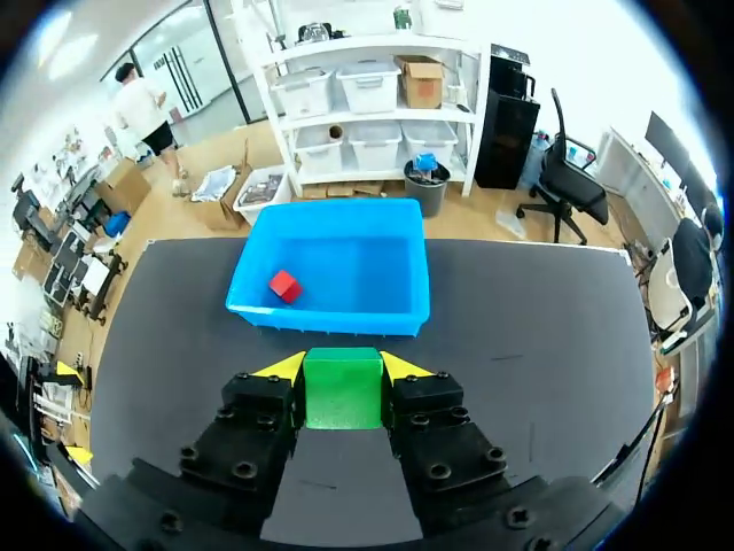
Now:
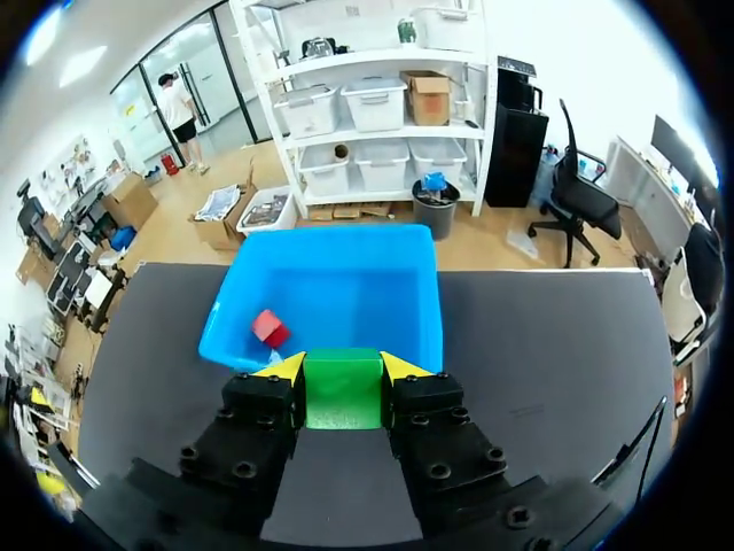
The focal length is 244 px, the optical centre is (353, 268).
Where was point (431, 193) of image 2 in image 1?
[423, 173]
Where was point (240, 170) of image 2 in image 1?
[233, 151]
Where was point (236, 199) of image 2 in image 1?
[232, 179]
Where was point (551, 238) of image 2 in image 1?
[539, 220]
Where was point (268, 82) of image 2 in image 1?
[264, 65]
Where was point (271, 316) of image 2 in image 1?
[286, 275]
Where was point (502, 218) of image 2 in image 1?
[492, 199]
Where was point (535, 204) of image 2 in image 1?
[524, 187]
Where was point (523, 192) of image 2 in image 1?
[512, 175]
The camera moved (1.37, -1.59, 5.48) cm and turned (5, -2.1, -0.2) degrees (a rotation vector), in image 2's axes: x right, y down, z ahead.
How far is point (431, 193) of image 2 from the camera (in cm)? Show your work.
In image 1: (423, 173)
Lens distortion: too large to triangulate
Estimated depth ≈ 117.0 cm
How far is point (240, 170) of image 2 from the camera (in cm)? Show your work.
In image 1: (233, 151)
Lens distortion: too large to triangulate
Estimated depth ≈ 225.6 cm
